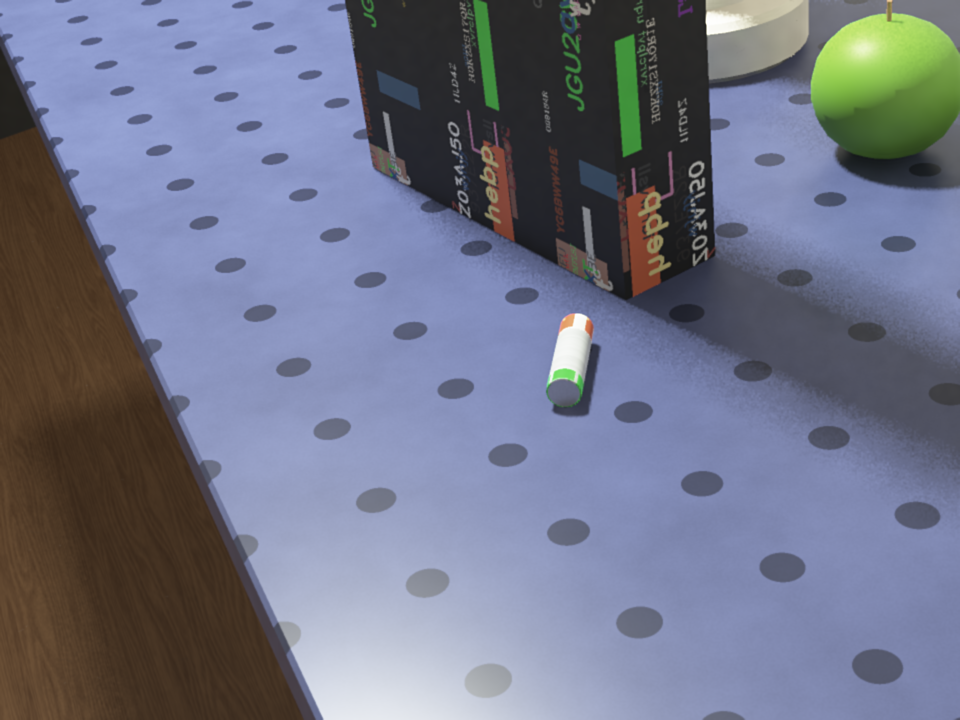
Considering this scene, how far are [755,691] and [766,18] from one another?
0.49m

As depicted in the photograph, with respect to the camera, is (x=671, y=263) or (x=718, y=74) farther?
(x=718, y=74)

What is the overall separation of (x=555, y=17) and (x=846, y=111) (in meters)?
0.18

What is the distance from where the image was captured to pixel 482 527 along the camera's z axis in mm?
558

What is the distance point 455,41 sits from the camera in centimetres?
71.1

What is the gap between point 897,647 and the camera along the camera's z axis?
48.3 cm

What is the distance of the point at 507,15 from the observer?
667 mm

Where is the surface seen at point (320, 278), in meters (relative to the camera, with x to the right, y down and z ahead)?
(-0.076, -0.039, 0.733)

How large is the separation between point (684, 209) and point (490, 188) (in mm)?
104

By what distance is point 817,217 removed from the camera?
28.64 inches

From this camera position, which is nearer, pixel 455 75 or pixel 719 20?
pixel 455 75

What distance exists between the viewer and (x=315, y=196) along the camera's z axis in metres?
0.81

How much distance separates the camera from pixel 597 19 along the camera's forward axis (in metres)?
0.62

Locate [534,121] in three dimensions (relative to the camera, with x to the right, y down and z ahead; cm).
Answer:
(2.4, -10.6, 68.4)

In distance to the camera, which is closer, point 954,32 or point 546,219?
point 546,219

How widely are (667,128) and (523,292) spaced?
10.1 centimetres

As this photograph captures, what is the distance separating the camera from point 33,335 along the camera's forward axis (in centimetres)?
264.4
